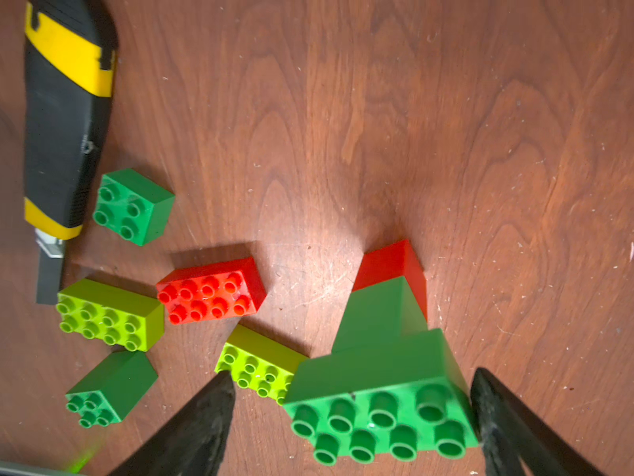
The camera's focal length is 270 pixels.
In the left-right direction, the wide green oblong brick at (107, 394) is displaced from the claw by 17.9 centimeters to the left.
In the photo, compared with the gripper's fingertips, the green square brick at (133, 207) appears higher.
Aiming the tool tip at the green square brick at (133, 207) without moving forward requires 13.0 centimeters to the left and 3.1 centimeters up.
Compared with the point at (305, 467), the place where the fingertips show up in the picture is higher.
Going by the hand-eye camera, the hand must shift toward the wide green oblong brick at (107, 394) down.
